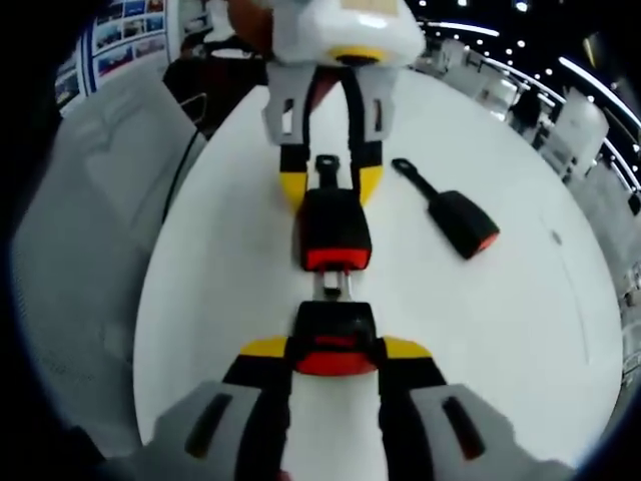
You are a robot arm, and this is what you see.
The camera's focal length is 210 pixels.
what is distance of point (355, 324) to the camera
I need it in cm. Just the number. -> 11.7
What's the depth of point (163, 239) in this frame? I need it in cm. Just the number. -> 16.8
How far apart are point (210, 246) and point (355, 324) in real space, point to point? I need it in cm. Just the number. -> 13.8
So is point (390, 235) further from the camera than 30 centimeters, would you say? Return a boolean. -> False
I'm trying to tell which is farther from the camera, point (476, 126) or point (364, 204). -> point (476, 126)
